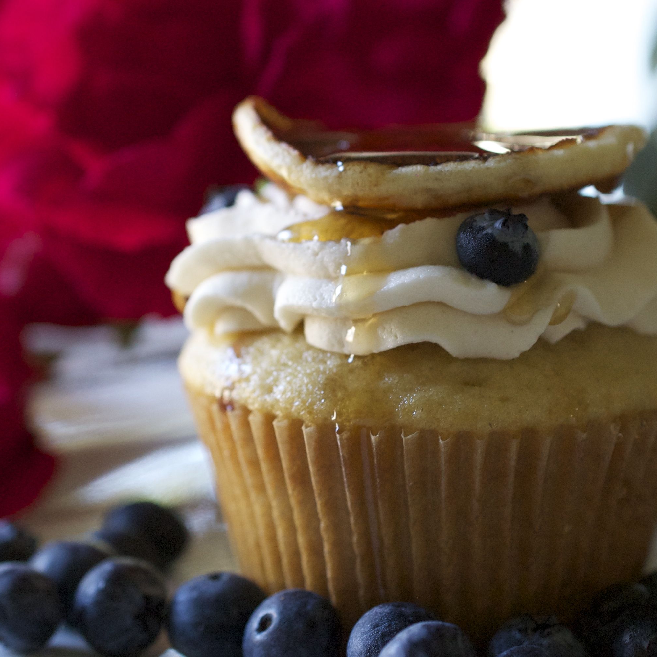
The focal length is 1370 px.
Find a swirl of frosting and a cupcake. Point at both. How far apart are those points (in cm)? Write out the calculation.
Swirl of frosting: pixel (419, 280), depth ≈ 17.6 cm
Cupcake: pixel (436, 367), depth ≈ 18.1 cm
Offset across the image ≈ 1.2 cm
Depth offset = 18.1 − 17.6 = 0.5 cm
Distance = √(offset across the image² + depth offset²) = √(1.2² + 0.5²) = 1.3 cm
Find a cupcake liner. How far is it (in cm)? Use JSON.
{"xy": [442, 510], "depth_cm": 18.4}
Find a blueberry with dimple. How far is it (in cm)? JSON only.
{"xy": [535, 637], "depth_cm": 17.2}
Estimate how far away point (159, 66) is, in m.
0.228
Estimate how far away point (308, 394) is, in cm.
18.4
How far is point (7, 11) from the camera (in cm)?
23.1
